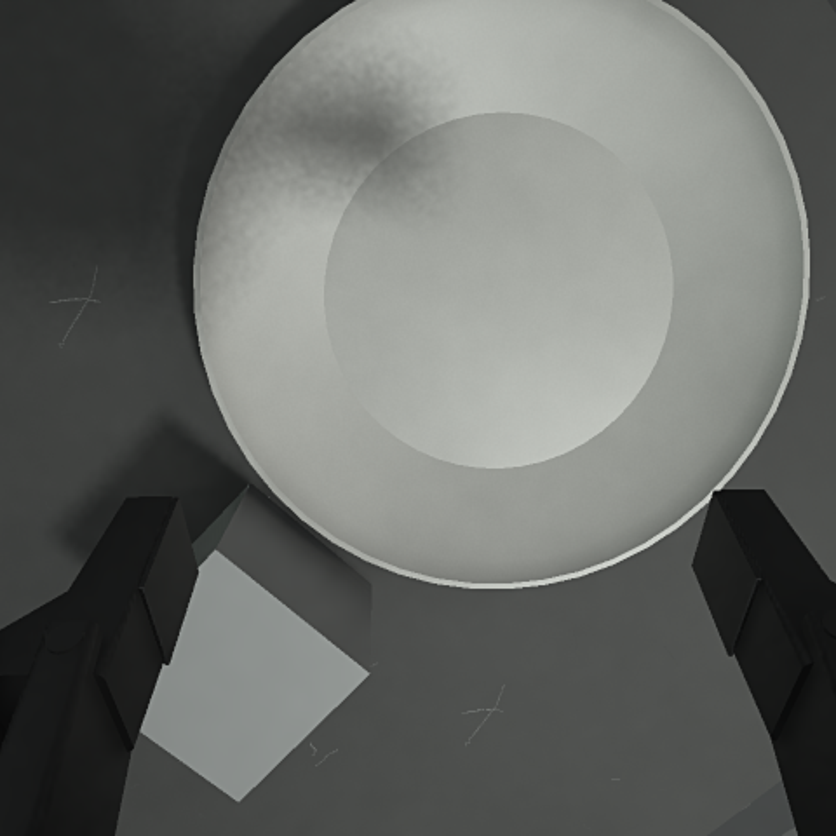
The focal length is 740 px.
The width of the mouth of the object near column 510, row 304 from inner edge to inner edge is 19.6 cm.
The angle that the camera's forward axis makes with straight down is 14 deg.
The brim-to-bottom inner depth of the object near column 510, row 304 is 1.8 cm.
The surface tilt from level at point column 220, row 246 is 33 deg.
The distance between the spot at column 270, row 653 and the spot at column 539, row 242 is 15.8 cm.
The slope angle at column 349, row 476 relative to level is 23 deg.
